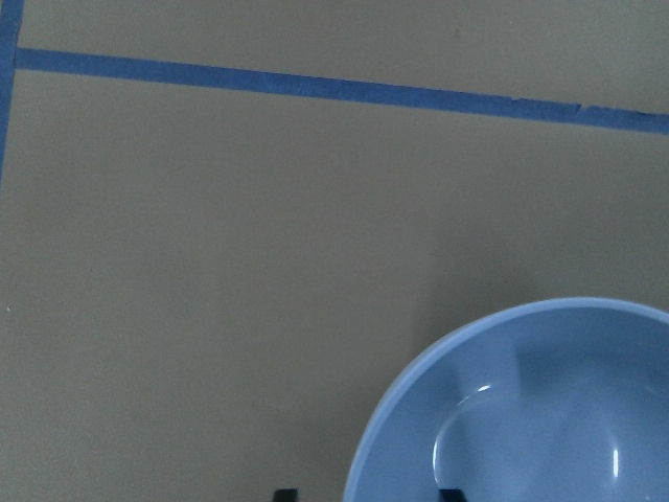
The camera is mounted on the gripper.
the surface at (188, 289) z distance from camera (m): 0.22
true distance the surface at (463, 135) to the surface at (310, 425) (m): 0.15
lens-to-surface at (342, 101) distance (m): 0.22
